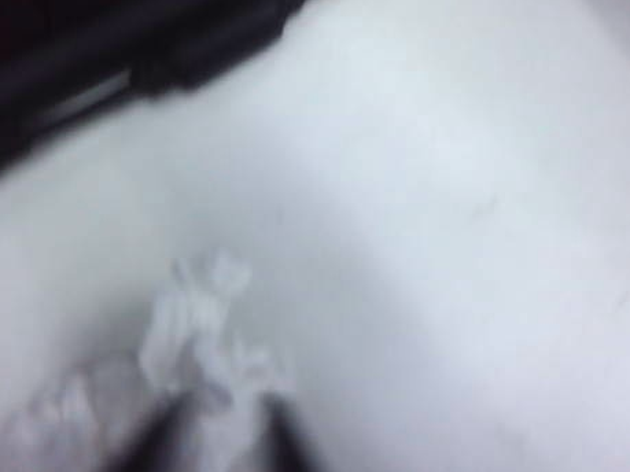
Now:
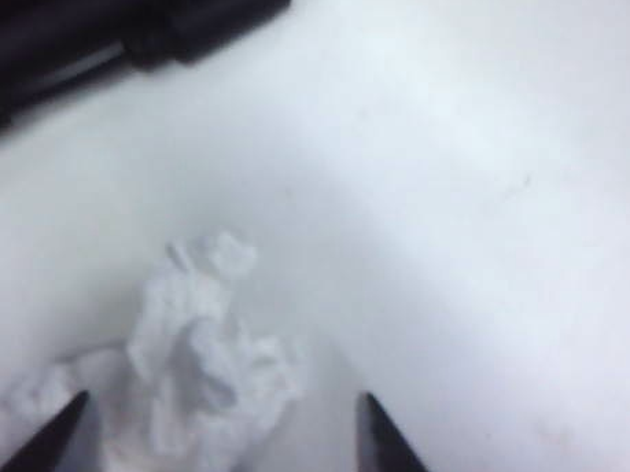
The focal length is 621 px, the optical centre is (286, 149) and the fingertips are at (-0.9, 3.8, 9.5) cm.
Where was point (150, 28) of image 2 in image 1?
[153, 59]
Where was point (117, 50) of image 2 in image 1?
[125, 80]
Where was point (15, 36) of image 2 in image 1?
[33, 68]
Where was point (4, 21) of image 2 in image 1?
[23, 53]
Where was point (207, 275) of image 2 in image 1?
[208, 292]
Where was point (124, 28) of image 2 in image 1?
[131, 59]
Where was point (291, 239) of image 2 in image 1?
[282, 257]
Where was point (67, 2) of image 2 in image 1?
[80, 35]
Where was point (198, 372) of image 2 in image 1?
[200, 380]
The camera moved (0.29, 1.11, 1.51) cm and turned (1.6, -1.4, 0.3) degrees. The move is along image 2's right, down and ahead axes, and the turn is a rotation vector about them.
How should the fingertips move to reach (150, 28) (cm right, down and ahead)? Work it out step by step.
Match in image 1: (153, 59)
Lens distortion: small
Without the rotation = (153, 59) rotated by (-1.6, 1.4, -0.3) degrees = (169, 78)
Disparity in y = 78 − 28 = 50 px
Pixels from centre = 78 − 149 = -71 px
Depth = (focal length × move down − pixels from centre × move ahead) / disparity = (621 × 1.11 − (-71) × 1.51) / 50 = (689.31 − (-107.21)) / 50 = 796.52 / 50 = 15.9 cm
Right of the camera = (x − centre x) × depth / focal length = (150 − 286) × 15.9 / 621 = -3.5 cm
Down from the camera = (y − centre y) × depth / focal length = (28 − 149) × 15.9 / 621 = -3.1 cm
Offset = (right, down, depth) − fingertips = (-3.5, -3.1, 15.9) − (-0.9, 3.8, 9.5) = (-2.6, -6.9, 6.4) cm
Between the fingers? no
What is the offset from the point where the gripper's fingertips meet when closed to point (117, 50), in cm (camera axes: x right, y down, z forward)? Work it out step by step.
Match in image 1: (125, 80)
Lens distortion: small
Without the rotation = (125, 80) rotated by (-1.6, 1.4, -0.3) degrees = (141, 99)
Disparity in y = 99 − 50 = 49 px
Pixels from centre = 99 − 149 = -50 px
Depth = (focal length × move down − pixels from centre × move ahead) / disparity = (621 × 1.11 − (-50) × 1.51) / 49 = (689.31 − (-75.5)) / 49 = 764.81 / 49 = 15.6 cm
Right of the camera = (x − centre x) × depth / focal length = (117 − 286) × 15.6 / 621 = -4.2 cm
Down from the camera = (y − centre y) × depth / focal length = (50 − 149) × 15.6 / 621 = -2.5 cm
Offset = (right, down, depth) − fingertips = (-4.2, -2.5, 15.6) − (-0.9, 3.8, 9.5) = (-3.3, -6.3, 6.1) cm
Between the fingers? no
